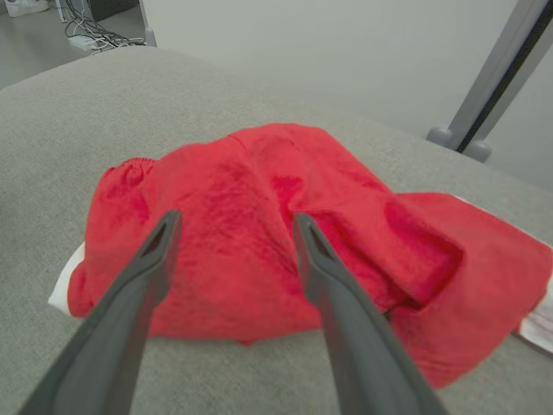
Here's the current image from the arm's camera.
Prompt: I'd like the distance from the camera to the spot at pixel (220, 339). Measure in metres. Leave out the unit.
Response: 0.170

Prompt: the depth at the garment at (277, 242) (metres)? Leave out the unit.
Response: 0.147

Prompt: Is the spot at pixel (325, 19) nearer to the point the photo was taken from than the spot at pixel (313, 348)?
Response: No

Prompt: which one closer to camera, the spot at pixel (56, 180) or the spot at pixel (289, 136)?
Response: spot at pixel (289, 136)

